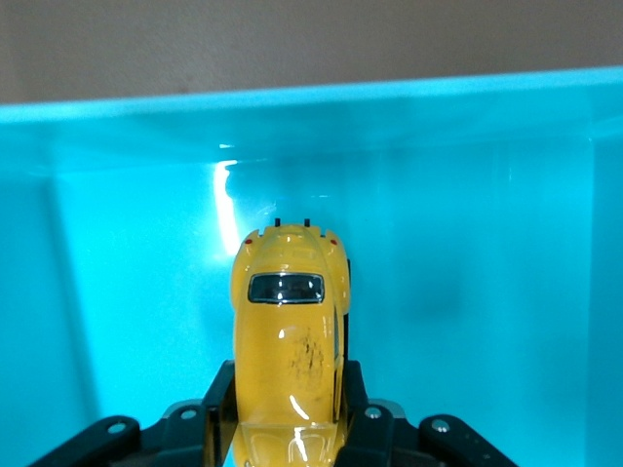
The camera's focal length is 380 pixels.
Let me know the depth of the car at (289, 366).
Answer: 5.2 inches from the camera.
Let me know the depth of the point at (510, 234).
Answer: 7.4 inches from the camera.
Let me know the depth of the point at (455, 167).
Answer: 7.2 inches from the camera.
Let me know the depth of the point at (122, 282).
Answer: 7.3 inches from the camera.
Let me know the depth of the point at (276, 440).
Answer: 5.1 inches from the camera.
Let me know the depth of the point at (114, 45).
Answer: 6.8 inches from the camera.
